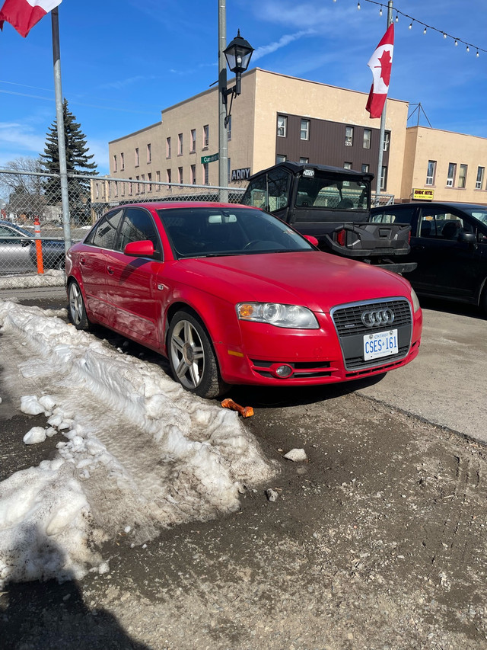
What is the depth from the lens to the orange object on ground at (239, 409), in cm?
351.2
